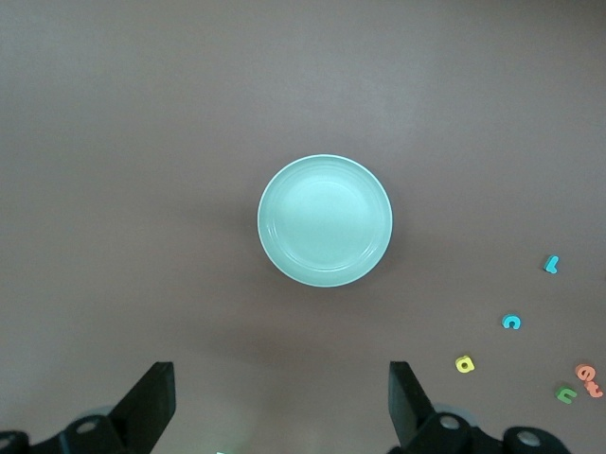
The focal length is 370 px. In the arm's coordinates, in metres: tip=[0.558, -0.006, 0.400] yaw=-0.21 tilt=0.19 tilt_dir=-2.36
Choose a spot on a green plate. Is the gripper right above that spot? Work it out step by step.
Green plate: at (325, 208)
Going straight down, the gripper lands at: (326, 208)
Gap right in the image: about -0.002 m
Gap up in the image: about 0.001 m
Image right, in the arm's axes = (cos(yaw), sin(yaw)) = (cos(-0.21), sin(-0.21)) = (0.978, -0.208)
Image up, in the arm's axes = (-sin(yaw), cos(yaw)) = (0.208, 0.978)
Move = gap right * image right + gap up * image up = -0.002 * (0.978, -0.208) + 0.001 * (0.208, 0.978) = (-0.002, 0.001) m
Goal = tip + move = (0.558, -0.006) + (-0.002, 0.001) = (0.556, -0.005) m
Length of the move = sqrt((-0.002)^2 + 0.001^2) = 0.002 m
Lined up (within 0.02 m)? 0.002 < 0.02, so yes
